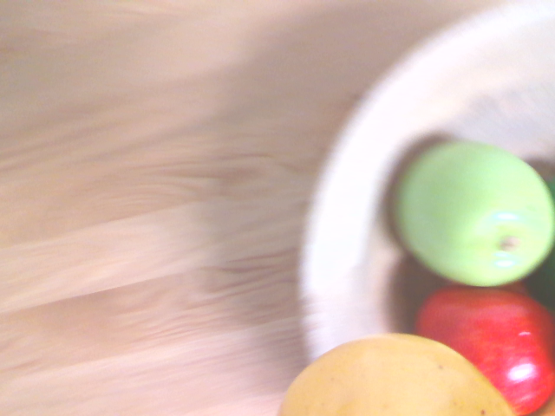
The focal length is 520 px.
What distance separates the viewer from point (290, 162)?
1.327 ft

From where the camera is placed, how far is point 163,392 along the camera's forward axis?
395 mm

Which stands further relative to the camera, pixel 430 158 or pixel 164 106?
pixel 164 106

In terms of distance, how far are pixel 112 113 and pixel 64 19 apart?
0.090 meters

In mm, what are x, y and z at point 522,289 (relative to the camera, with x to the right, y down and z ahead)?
(149, 53, 325)

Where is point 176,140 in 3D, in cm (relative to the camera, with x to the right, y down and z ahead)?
(-8.0, -4.9, 41.4)

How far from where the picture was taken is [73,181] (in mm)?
418

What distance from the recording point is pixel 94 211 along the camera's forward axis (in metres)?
0.414

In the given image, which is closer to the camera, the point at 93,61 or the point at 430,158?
the point at 430,158

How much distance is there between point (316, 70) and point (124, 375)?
0.275 m

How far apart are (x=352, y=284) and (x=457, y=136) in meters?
0.110

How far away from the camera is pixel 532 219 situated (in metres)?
0.272

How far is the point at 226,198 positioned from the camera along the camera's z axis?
0.406 meters

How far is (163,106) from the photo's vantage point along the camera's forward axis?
41.8cm

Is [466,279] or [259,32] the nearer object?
[466,279]

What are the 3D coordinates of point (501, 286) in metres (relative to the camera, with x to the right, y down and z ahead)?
(0.131, 0.049, 0.311)

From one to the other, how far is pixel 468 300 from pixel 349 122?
16.6 centimetres

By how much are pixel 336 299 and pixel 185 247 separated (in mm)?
149

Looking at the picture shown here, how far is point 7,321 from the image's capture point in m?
0.411

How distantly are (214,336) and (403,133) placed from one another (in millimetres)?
208

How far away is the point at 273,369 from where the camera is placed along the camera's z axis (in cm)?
39.0
